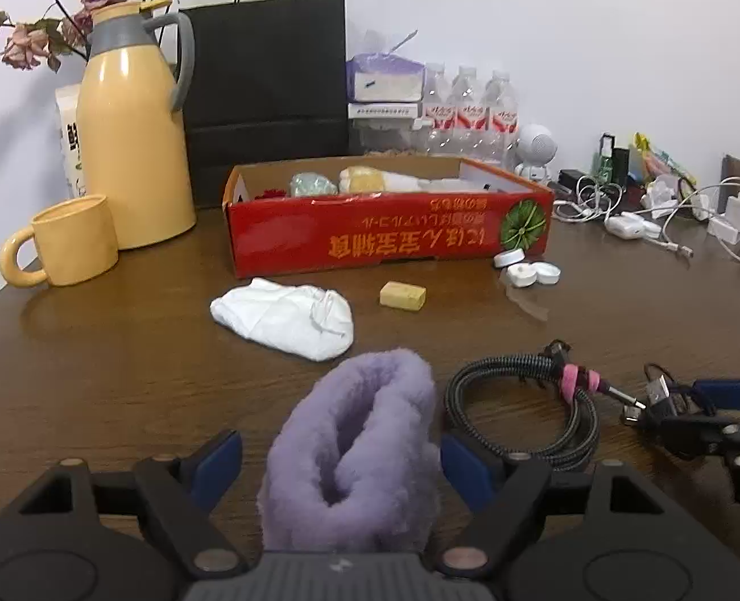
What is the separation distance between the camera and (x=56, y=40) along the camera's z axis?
40.9cm

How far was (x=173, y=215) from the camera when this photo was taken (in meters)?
0.473

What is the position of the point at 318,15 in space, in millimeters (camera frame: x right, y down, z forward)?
(-67, -419, 515)

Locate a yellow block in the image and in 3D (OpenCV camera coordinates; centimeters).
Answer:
(403, 295), at (2.6, -0.4, 32.3)

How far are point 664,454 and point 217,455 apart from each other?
9.01 inches

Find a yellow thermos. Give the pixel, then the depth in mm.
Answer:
[136, 129], 400 mm

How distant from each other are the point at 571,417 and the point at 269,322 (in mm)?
200

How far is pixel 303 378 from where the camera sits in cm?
24.8

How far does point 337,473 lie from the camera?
0.118 m

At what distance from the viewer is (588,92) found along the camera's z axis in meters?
0.730

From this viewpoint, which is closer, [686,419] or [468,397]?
[686,419]

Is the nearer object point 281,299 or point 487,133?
point 281,299

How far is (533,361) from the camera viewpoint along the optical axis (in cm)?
23.8

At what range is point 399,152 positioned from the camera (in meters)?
0.621

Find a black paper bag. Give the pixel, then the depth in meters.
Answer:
[267,89], 0.557 meters

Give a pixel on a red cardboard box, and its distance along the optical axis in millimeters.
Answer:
(386, 231), 383 millimeters

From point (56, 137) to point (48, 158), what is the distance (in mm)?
45

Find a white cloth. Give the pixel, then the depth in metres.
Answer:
(284, 319), 0.284 metres

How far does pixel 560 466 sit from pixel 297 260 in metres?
0.277

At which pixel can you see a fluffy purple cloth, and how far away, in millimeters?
[358,453], 121 millimeters

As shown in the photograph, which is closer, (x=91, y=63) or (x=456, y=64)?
(x=91, y=63)

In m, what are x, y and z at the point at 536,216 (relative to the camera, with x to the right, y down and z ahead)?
(0.174, -0.089, 0.415)

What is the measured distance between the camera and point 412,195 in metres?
0.373
